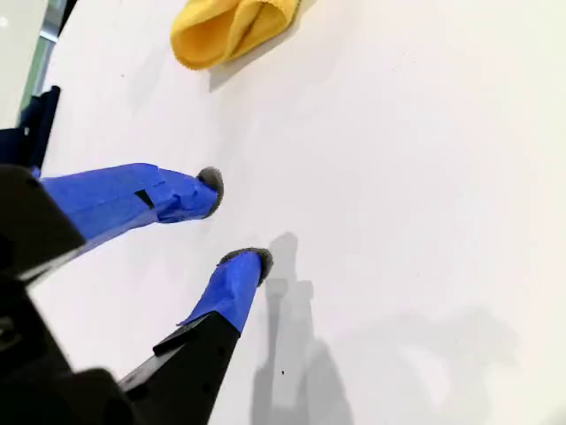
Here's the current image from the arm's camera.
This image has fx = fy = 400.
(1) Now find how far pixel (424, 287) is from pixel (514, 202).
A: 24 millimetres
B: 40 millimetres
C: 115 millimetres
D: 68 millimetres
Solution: B: 40 millimetres
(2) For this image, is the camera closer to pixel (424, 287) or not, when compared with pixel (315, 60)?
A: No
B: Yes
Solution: B: Yes
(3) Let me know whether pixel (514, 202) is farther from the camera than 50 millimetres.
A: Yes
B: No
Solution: A: Yes
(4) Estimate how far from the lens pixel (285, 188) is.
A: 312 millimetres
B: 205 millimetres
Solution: B: 205 millimetres
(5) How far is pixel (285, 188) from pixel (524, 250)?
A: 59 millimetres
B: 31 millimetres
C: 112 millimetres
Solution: C: 112 millimetres
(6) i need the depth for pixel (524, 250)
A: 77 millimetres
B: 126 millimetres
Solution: B: 126 millimetres
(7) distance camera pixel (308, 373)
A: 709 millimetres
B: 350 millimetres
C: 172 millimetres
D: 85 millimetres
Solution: C: 172 millimetres
